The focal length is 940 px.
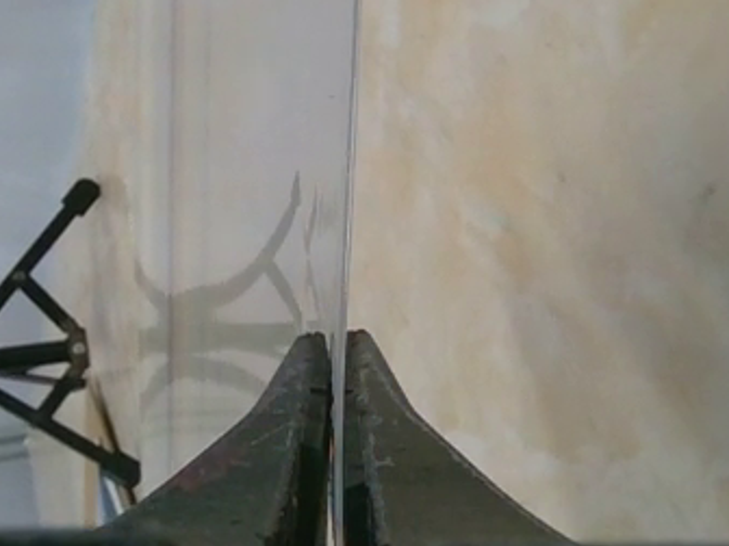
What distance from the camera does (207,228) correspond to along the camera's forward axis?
37.2 cm

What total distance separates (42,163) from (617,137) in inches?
23.44

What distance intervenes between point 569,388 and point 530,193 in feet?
0.122

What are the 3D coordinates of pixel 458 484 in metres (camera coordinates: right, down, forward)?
(0.009, 0.020, 0.089)

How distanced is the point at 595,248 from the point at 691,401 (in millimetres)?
31

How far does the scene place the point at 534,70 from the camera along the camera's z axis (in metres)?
0.173

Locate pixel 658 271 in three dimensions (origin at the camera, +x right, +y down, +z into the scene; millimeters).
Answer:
(47, 0, 150)

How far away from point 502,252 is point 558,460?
1.64 inches

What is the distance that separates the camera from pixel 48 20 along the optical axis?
0.561m

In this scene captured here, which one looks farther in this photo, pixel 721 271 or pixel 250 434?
pixel 721 271

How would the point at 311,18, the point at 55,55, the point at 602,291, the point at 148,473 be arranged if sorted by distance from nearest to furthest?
the point at 602,291 → the point at 311,18 → the point at 148,473 → the point at 55,55

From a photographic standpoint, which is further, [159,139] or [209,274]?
[159,139]

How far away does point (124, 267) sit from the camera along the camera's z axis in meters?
0.511

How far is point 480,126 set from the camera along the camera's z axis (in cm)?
19.1

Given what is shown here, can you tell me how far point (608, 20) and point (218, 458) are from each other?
0.101m

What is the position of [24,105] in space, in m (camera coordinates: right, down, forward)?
(-0.227, -0.113, 0.621)

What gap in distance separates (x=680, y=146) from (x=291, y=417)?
76mm

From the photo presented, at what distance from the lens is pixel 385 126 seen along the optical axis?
0.750ft

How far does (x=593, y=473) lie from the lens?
16.9 cm

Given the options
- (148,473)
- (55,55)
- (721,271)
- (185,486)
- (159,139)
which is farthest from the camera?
(55,55)

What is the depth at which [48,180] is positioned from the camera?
697 mm

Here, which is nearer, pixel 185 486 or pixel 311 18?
pixel 185 486

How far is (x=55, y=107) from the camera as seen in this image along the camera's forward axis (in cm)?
62.9
